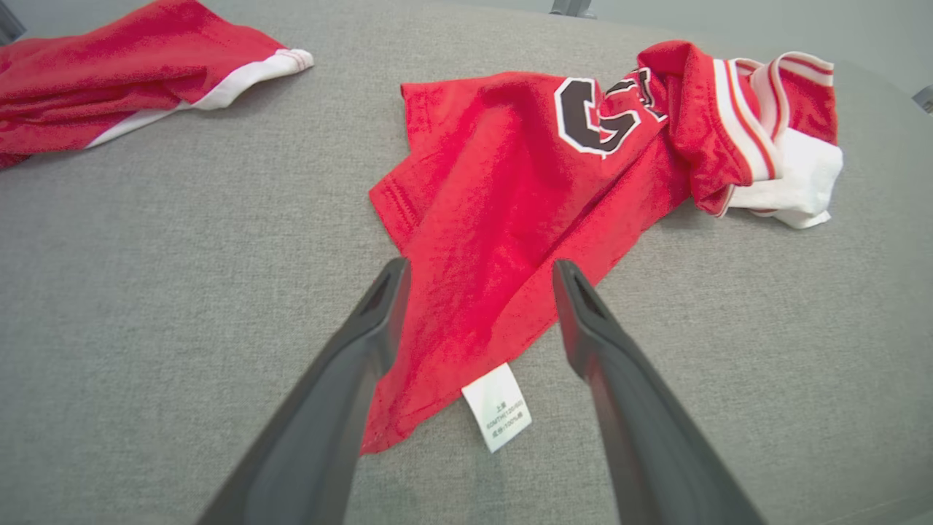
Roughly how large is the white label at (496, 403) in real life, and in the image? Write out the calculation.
Physical size ≈ 3.1 cm
Edge pixels: (484, 376), (512, 437)
Apparent size = √((512 − 484)² + (437 − 376)²) = 67 px
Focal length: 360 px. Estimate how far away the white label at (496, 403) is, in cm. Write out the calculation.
Distance = focal length × physical size / apparent size = 360 × 3.1 / 67 = 16.7 cm
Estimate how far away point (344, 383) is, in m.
0.069
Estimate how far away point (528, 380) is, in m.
0.189
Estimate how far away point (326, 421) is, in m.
0.063
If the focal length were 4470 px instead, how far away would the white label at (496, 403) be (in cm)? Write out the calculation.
Distance = focal length × physical size / apparent size = 4470 × 3.1 / 67 = 206.8 cm
